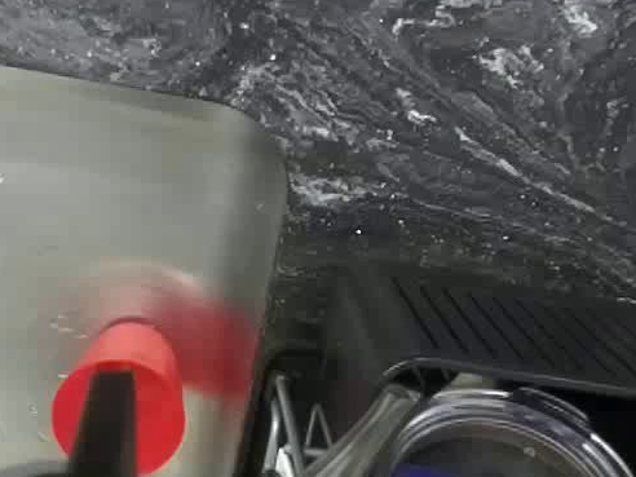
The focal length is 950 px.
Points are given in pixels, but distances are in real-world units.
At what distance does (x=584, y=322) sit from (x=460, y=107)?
0.111 meters

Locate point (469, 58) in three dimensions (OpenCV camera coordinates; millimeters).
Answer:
(66, -79, 435)

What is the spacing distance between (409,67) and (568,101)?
0.076m

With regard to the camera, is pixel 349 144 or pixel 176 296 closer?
pixel 349 144

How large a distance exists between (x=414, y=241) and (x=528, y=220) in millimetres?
55

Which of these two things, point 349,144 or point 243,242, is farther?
point 243,242

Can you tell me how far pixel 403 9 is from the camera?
1.394 feet

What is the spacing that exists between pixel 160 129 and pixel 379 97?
0.177 metres

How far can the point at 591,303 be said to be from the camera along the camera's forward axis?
17.68 inches

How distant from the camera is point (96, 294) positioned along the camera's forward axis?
0.590m

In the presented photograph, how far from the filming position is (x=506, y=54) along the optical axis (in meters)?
0.437

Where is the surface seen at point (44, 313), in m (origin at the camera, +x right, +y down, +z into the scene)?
(-0.175, 0.048, 0.591)

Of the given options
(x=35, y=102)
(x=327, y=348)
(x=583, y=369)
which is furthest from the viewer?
(x=35, y=102)

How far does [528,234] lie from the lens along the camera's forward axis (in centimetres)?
46.5

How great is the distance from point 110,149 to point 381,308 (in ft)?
0.872

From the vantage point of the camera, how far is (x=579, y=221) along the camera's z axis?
0.467m

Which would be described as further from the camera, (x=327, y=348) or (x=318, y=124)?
(x=318, y=124)

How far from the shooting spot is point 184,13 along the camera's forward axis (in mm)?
413

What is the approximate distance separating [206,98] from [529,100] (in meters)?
0.146

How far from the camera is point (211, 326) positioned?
602mm

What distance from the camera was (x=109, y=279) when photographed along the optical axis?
58.8 centimetres

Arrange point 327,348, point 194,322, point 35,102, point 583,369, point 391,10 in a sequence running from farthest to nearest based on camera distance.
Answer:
point 194,322 → point 35,102 → point 391,10 → point 327,348 → point 583,369

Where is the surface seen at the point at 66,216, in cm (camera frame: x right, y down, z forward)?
(-15.5, -1.4, 57.3)
